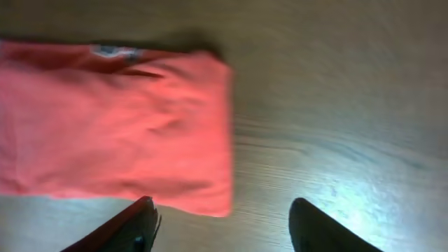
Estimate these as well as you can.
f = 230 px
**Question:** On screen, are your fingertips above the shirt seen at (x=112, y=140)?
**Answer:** nope

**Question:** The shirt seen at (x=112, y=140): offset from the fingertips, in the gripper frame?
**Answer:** left 111 mm, then down 37 mm, then forward 128 mm

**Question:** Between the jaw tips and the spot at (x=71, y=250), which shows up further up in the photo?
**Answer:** the jaw tips

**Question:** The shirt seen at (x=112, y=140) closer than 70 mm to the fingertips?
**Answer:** nope

